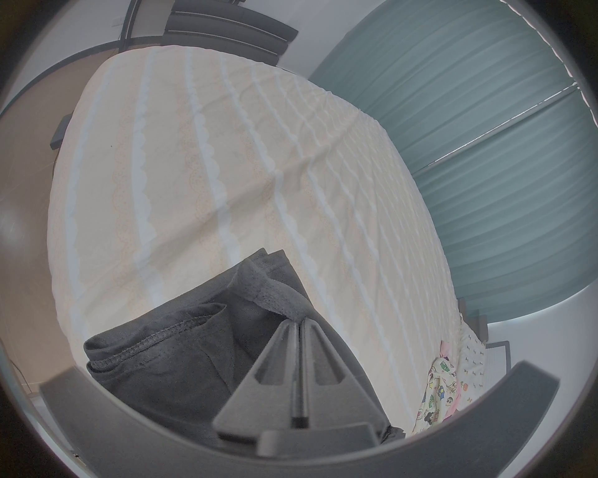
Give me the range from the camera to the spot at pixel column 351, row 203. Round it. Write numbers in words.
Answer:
twenty-nine centimetres
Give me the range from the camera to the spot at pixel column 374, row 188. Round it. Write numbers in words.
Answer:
thirty-nine centimetres
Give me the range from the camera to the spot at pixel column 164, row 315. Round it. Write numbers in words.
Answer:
nine centimetres
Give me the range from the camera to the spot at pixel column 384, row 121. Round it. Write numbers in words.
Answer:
one hundred eighteen centimetres
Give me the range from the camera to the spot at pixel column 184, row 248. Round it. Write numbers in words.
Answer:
twelve centimetres
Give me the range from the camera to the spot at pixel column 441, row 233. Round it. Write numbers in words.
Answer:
one hundred thirteen centimetres
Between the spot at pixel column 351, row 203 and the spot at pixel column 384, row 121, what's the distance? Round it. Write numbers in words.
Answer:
one hundred fifty-three centimetres
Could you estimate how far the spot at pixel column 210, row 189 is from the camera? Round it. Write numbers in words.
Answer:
fifteen centimetres
